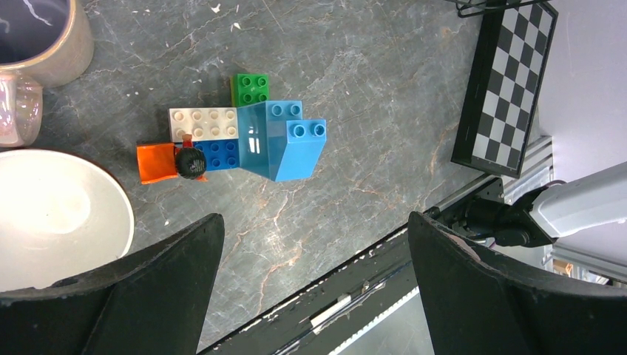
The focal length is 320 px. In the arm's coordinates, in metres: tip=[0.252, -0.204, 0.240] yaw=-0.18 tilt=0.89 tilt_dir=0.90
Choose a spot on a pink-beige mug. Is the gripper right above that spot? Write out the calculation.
Pink-beige mug: pixel (49, 55)
Going straight down, the gripper lands at: (210, 172)
Error right in the picture ≈ -0.110 m
Error up in the picture ≈ 0.086 m
Picture right, in the arm's axes = (cos(yaw), sin(yaw)) = (cos(-0.18), sin(-0.18)) = (0.984, -0.179)
Picture up, in the arm's axes = (-sin(yaw), cos(yaw)) = (0.179, 0.984)
Move = error right × picture right + error up × picture up = -0.110 × (0.984, -0.179) + 0.086 × (0.179, 0.984) = (-0.093, 0.104) m
Goal = tip + move = (0.252, -0.204) + (-0.093, 0.104) = (0.159, -0.100) m
Distance to move = √((-0.093)² + 0.104²) = 0.140 m
Lined up (within 0.02 m)? 0.140 ≥ 0.02, so no
